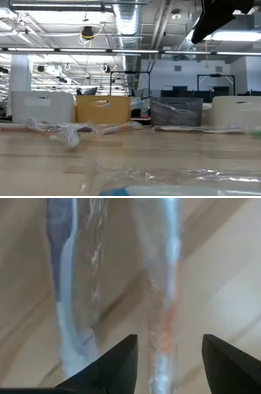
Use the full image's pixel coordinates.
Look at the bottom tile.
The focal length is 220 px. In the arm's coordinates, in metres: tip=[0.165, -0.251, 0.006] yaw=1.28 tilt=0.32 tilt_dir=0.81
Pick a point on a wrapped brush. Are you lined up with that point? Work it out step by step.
Wrapped brush: pixel (159, 297)
Spot straight below the gripper: (162, 324)
Gap right in the picture ~ -0.002 m
Gap up in the picture ~ 0.017 m
Picture right, in the arm's axes = (cos(yaw), sin(yaw)) = (cos(1.28), sin(1.28)) = (0.287, 0.958)
Picture up, in the arm's axes = (-sin(yaw), cos(yaw)) = (-0.958, 0.287)
Move = gap right * picture right + gap up * picture up = -0.002 * (0.287, 0.958) + 0.017 * (-0.958, 0.287) = (-0.017, 0.003) m
Target = tip + move = (0.165, -0.251) + (-0.017, 0.003) = (0.148, -0.248) m
Distance to move = sqrt((-0.017)**2 + 0.003**2) = 0.017 m
Lined up (within 0.02 m)? 0.017 < 0.02, so yes
